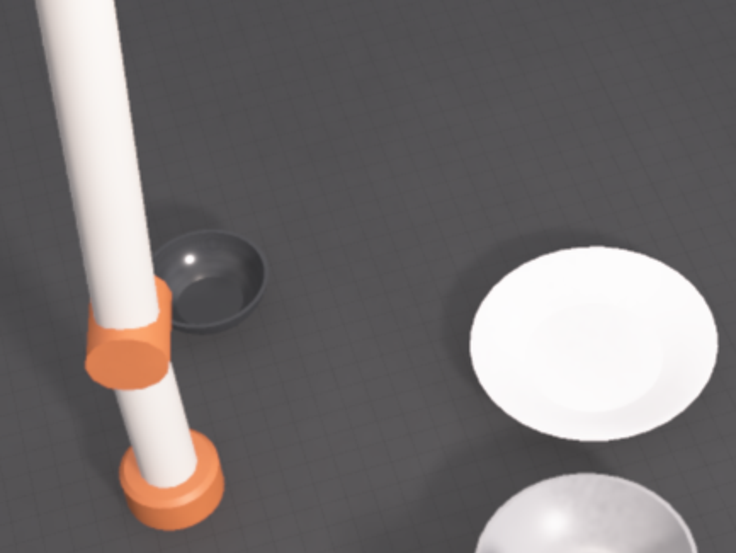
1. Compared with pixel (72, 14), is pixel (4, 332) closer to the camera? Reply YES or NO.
NO
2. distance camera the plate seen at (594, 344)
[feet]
around 5.0 feet
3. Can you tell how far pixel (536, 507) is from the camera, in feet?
around 4.6 feet
